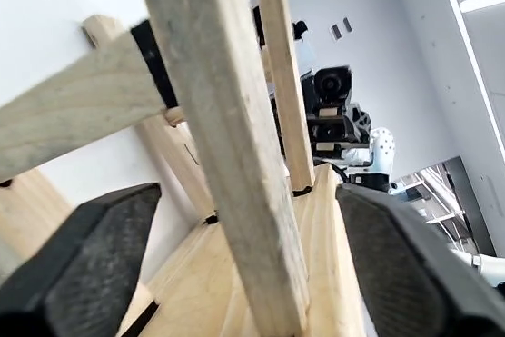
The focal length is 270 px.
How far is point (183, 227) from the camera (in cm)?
24.6
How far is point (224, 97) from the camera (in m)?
0.062
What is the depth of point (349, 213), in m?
0.085
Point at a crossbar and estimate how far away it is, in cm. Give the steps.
Location: (53, 117)
Edge pixels: (39, 84), (72, 150)
Span in pixels = sqrt((72 - 39)**2 + (150 - 84)**2) = 74 px
Actual span ~ 2.6 cm
Distance from the camera = focal length * actual span / span in pixels = 270 * 2.6 / 74 = 9.5 cm
